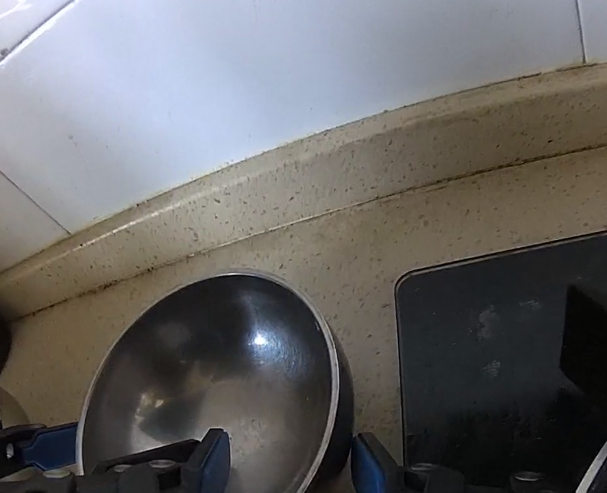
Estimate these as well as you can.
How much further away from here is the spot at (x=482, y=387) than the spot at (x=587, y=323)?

2.3 in.

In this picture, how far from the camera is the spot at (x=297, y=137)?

10.0 in.

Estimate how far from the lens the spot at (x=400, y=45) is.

8.3 in.

